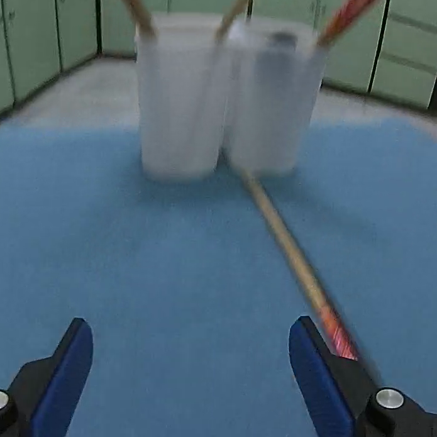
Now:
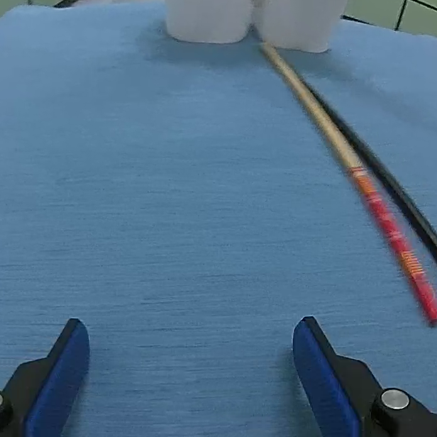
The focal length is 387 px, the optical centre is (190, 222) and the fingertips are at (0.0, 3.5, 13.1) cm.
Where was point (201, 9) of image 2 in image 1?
[173, 150]
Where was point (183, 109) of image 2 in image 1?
[161, 260]
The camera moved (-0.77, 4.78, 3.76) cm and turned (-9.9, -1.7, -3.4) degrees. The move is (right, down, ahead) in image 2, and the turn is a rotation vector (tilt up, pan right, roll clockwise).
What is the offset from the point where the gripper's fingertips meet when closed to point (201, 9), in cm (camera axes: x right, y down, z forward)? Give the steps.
In image 1: (173, 150)
Lens distortion: too large to triangulate
Depth ≈ 25.7 cm
Right of the camera ≈ 0.9 cm
Down from the camera ≈ -15.9 cm
From the fingertips = (right, down, depth) - fingertips = (0.9, -15.9, 25.7) - (0.0, 3.5, 13.1) = (0.9, -19.4, 12.6) cm
Between the fingers? no
